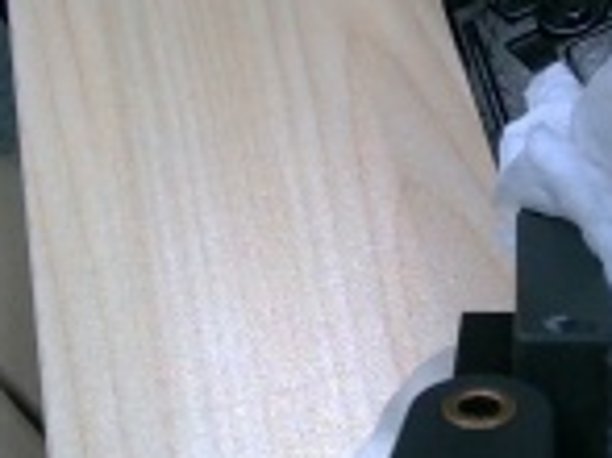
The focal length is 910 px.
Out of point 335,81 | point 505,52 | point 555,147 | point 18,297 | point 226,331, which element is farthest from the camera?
point 18,297

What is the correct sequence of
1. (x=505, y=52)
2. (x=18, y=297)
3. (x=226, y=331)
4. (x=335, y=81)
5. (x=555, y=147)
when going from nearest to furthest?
(x=555, y=147) → (x=505, y=52) → (x=226, y=331) → (x=335, y=81) → (x=18, y=297)

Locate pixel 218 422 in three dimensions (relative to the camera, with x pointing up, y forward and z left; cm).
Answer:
(-3.0, 15.0, 1.3)

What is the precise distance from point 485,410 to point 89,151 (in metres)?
0.13

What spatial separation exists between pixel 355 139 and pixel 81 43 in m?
0.07

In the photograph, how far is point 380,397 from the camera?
14.4 cm

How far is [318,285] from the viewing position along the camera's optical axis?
0.517 feet

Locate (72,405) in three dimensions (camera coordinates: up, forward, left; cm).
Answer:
(-2.8, 16.0, 3.6)

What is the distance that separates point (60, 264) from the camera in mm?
176

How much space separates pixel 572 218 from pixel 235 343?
8.0 centimetres

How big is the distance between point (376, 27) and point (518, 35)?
53 mm

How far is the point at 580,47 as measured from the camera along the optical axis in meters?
0.13

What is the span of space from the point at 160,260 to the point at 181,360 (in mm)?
21

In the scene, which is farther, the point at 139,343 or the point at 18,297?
the point at 18,297

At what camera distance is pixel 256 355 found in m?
0.15

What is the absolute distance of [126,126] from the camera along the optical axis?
190mm

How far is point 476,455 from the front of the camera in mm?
63

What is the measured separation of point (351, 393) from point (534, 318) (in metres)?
0.07

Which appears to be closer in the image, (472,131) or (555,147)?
(555,147)

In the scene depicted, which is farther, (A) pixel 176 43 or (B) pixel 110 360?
(A) pixel 176 43

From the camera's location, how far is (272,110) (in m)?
0.18

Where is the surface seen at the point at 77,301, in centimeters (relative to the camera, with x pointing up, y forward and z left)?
(-1.2, 17.1, 3.8)

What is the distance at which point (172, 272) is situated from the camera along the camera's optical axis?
0.17 metres
